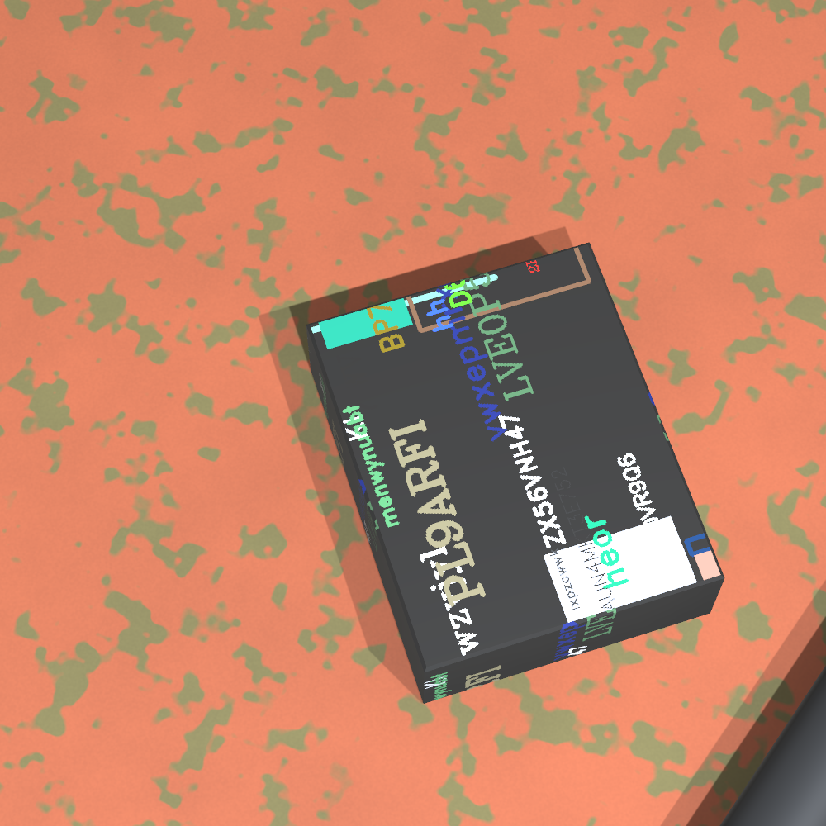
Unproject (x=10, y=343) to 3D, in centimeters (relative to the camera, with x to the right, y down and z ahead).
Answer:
(-10.1, -1.8, 54.7)

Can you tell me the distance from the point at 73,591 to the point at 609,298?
0.481 feet

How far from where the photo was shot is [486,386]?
51.3 cm

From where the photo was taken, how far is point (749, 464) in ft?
1.75

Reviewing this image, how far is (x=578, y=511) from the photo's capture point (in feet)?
1.64

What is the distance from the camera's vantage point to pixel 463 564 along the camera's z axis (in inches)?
19.51

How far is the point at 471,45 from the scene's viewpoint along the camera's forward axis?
583mm

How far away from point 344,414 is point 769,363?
0.367 feet

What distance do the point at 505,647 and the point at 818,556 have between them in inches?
3.43

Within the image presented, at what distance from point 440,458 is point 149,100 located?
0.457 ft

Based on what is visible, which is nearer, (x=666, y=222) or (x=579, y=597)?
(x=579, y=597)

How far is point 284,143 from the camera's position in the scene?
570 millimetres

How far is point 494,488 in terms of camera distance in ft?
1.65

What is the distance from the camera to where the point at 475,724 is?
1.670ft

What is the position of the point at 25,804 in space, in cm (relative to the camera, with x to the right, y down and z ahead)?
(-8.9, 9.0, 50.1)

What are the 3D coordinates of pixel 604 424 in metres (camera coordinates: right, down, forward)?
(0.045, 0.003, 0.509)

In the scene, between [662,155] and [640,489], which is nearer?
[640,489]

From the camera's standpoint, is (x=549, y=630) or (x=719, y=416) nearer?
(x=549, y=630)

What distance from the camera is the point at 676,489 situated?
0.50m

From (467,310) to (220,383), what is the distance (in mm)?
67

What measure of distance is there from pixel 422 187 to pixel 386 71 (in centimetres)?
3.7
